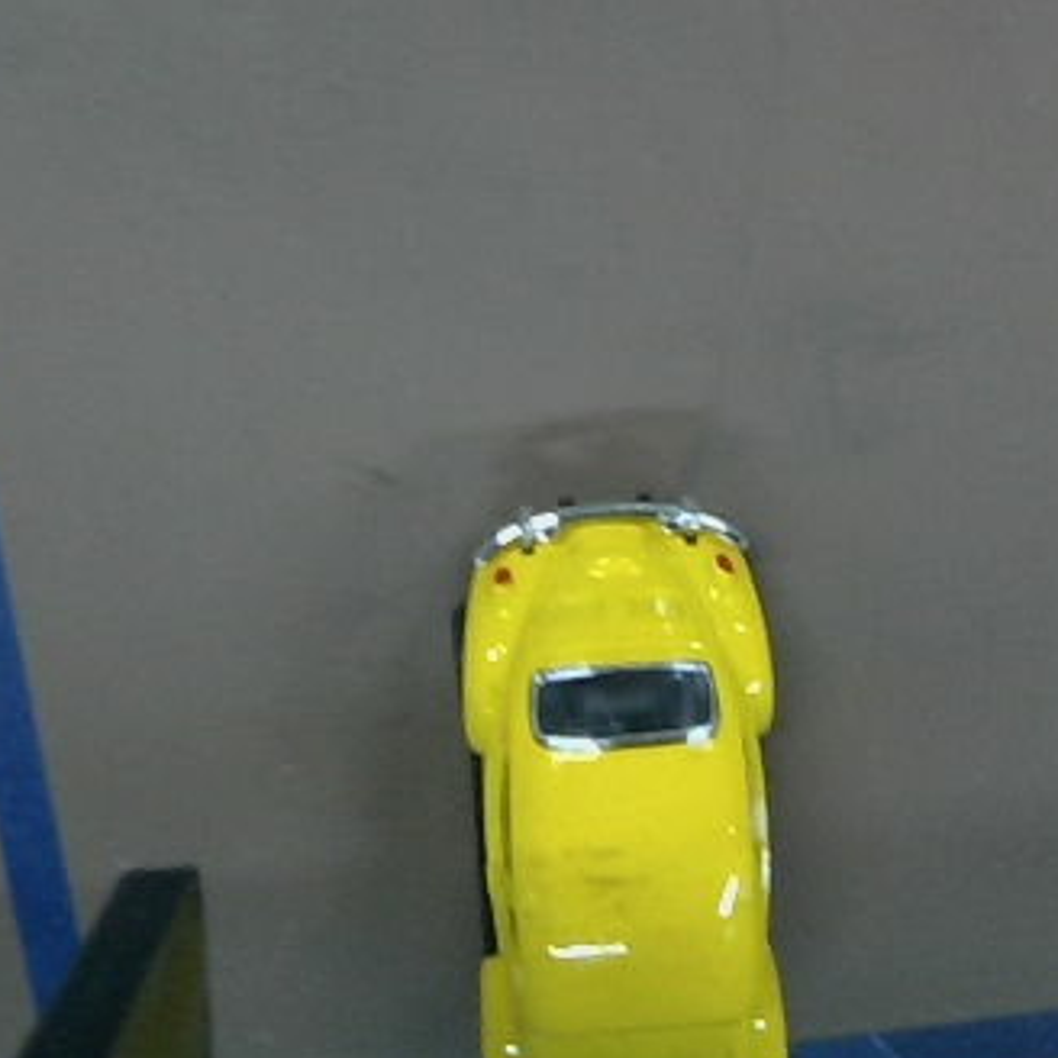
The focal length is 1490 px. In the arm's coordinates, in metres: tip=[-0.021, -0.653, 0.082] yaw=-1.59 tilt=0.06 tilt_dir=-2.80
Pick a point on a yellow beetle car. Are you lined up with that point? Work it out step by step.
Yellow beetle car: at (614, 640)
Going straight down, the gripper lands at: (623, 741)
Gap right in the image: about 0.000 m
Gap up in the image: about 0.011 m
Image right, in the arm's axes = (cos(yaw), sin(yaw)) = (cos(-1.59), sin(-1.59)) = (-0.019, -1.000)
Image up, in the arm's axes = (-sin(yaw), cos(yaw)) = (1.000, -0.019)
Move = gap right * image right + gap up * image up = 0.000 * (-0.019, -1.000) + 0.011 * (1.000, -0.019) = (0.011, 0.000) m
Target = tip + move = (-0.021, -0.653) + (0.011, 0.000) = (-0.010, -0.653) m
Length of the move = sqrt(0.011^2 + 0.000^2) = 0.011 m
Lined up (within 0.02 m)? 0.011 < 0.02, so yes
